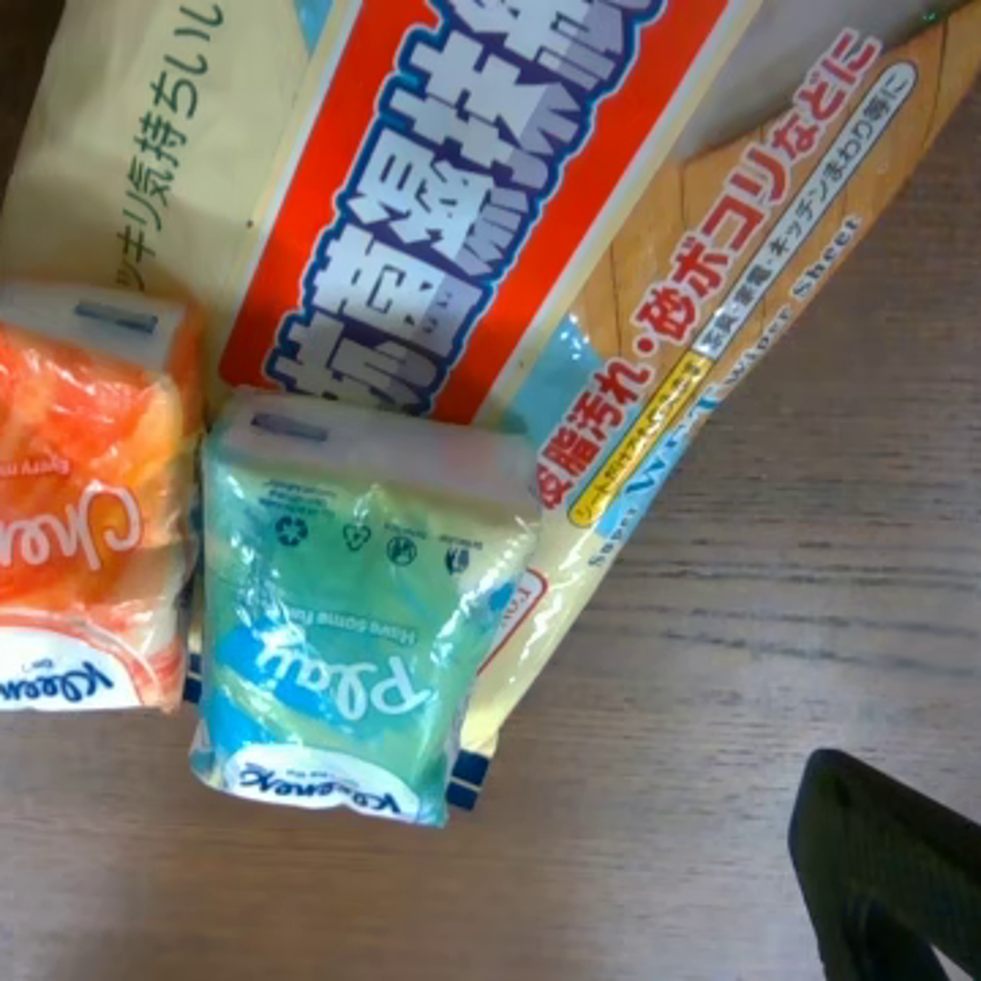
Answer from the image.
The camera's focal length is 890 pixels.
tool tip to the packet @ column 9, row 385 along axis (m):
0.05
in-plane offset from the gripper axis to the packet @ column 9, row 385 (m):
0.05 to the left, 0.03 up
